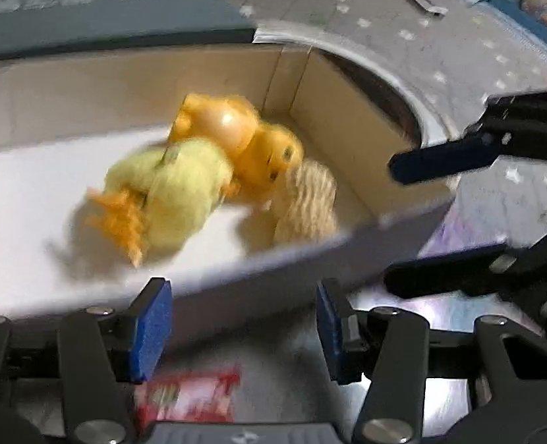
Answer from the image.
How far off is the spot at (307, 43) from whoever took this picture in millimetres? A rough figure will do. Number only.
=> 537
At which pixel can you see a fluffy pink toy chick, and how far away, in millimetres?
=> Can't see any fluffy pink toy chick
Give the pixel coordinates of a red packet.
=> (189, 396)
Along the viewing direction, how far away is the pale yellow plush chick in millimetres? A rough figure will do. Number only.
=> 251
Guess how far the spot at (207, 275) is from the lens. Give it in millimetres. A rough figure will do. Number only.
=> 203
